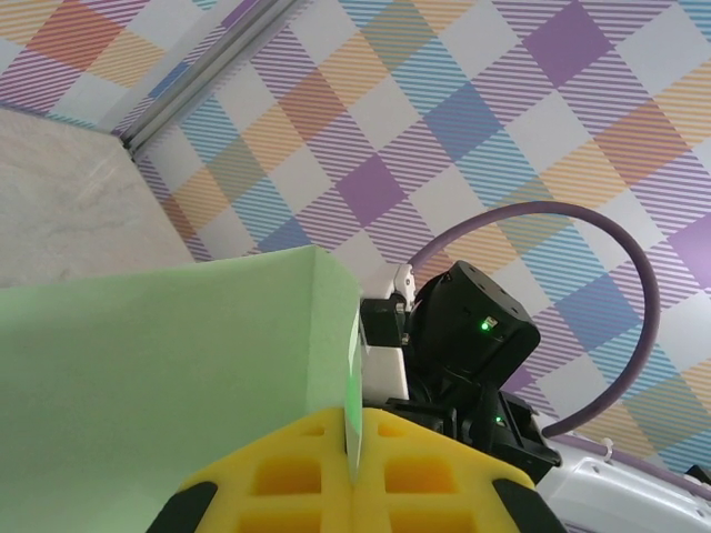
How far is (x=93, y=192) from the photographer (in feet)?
2.001

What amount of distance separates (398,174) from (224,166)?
315 millimetres

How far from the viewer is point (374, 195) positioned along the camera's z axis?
2.372ft

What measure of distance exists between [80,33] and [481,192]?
599 mm

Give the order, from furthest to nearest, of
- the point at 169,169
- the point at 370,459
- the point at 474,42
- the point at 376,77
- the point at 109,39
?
the point at 169,169 > the point at 376,77 > the point at 474,42 > the point at 109,39 > the point at 370,459

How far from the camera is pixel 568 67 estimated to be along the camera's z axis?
0.628 meters

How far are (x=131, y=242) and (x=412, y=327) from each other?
0.487m

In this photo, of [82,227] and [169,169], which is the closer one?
[82,227]

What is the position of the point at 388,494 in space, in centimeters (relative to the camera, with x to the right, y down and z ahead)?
(0.5, 3.1, 5.9)

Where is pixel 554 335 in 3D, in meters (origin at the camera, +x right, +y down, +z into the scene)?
(0.312, 0.103, 0.657)

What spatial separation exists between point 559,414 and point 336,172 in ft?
1.715

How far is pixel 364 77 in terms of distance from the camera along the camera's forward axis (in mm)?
709

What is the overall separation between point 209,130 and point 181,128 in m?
0.058

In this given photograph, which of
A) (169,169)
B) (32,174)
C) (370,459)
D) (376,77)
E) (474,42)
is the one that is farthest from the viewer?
(169,169)

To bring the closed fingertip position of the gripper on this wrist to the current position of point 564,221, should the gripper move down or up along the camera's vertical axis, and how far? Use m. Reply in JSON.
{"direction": "up", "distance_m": 0.104}

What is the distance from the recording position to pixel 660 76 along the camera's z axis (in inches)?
23.48

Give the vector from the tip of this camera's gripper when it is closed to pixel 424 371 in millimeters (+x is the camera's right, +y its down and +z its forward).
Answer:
(47, 30, 181)

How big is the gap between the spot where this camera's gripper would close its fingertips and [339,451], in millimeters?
23

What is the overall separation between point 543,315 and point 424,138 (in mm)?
331

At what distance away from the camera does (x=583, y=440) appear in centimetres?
34.1

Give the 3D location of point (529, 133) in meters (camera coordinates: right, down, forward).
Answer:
(0.270, -0.201, 0.651)

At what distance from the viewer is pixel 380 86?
70.4cm

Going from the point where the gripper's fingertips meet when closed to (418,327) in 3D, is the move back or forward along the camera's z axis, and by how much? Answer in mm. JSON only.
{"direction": "forward", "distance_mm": 189}

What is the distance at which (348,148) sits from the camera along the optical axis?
2.387 feet

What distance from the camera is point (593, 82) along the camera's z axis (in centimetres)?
62.1

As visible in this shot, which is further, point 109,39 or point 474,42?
point 474,42

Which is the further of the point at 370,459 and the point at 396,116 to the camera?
the point at 396,116
